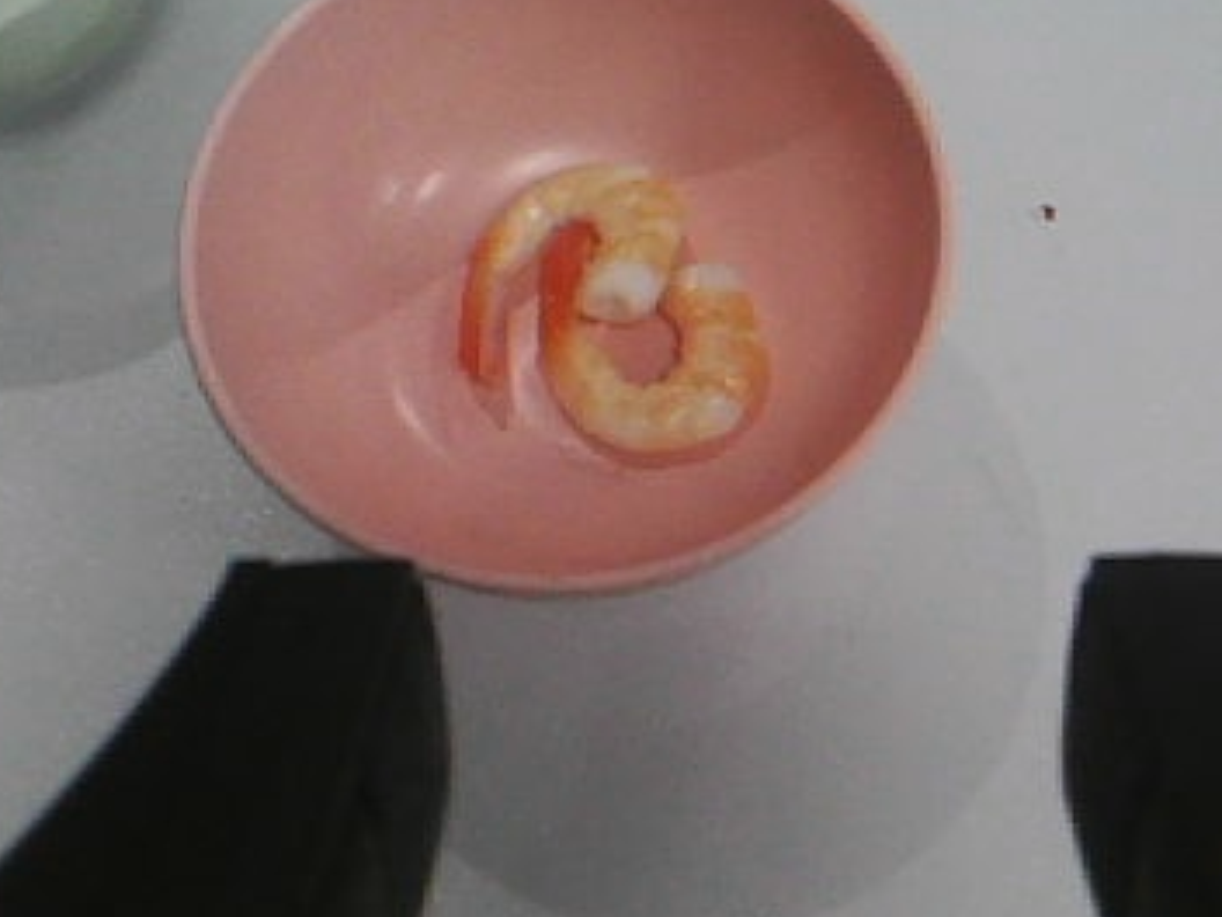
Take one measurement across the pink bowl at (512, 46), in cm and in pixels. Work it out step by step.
Physical span ≈ 13.2 cm
Edge pixels: (182, 248), (946, 248)
Span in the image = 946 - 182 = 764 px
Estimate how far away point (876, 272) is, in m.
0.317
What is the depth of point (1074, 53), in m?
0.383
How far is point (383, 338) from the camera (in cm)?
33.6
